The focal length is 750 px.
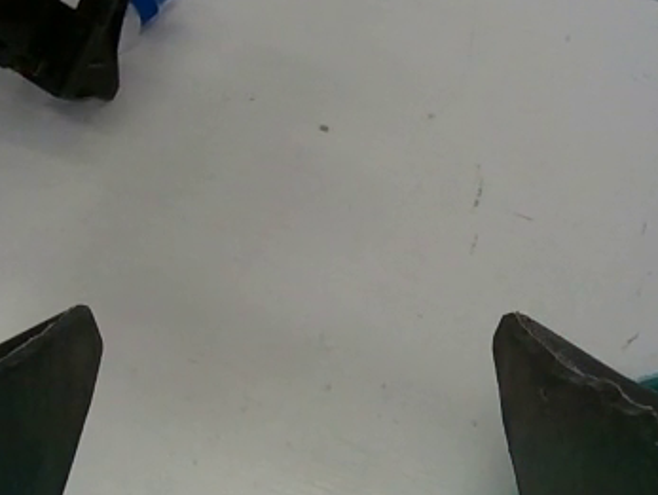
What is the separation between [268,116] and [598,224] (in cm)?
22.7

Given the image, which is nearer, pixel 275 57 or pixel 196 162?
pixel 196 162

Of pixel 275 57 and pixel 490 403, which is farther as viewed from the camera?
pixel 275 57

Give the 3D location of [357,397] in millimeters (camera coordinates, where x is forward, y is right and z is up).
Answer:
(410, 16, -82)

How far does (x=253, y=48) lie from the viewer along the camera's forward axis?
0.54 metres

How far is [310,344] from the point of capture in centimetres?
42.4

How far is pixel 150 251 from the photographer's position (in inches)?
17.78

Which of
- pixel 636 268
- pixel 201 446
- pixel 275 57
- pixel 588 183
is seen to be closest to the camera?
pixel 201 446

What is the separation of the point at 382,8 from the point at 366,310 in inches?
9.84

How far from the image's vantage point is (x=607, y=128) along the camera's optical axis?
508 millimetres

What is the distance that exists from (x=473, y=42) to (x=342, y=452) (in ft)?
1.03

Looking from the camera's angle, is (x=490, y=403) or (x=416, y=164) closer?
(x=490, y=403)

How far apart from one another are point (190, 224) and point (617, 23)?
0.35 m

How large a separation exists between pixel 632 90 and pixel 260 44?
0.27 meters

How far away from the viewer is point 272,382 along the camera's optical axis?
413 mm

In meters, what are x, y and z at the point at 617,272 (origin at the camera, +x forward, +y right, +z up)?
(0.452, 0.176, -0.015)

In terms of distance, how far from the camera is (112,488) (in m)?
0.38

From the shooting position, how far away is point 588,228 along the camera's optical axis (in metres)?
0.47

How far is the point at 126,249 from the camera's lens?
45.2cm

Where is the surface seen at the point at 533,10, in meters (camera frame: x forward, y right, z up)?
(0.562, 0.155, 0.180)

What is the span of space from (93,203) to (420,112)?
22.4cm

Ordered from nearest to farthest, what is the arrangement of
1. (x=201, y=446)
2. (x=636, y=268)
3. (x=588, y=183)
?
(x=201, y=446)
(x=636, y=268)
(x=588, y=183)

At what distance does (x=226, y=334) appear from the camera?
426mm
